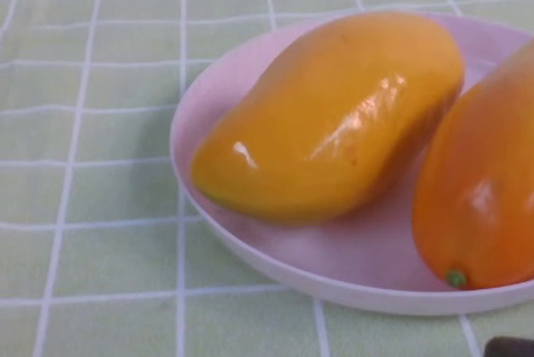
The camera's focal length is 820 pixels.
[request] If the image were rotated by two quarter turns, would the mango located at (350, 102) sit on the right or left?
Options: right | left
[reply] left
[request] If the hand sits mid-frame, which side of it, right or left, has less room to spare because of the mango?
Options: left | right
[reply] right
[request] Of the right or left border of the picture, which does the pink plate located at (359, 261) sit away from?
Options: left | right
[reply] left
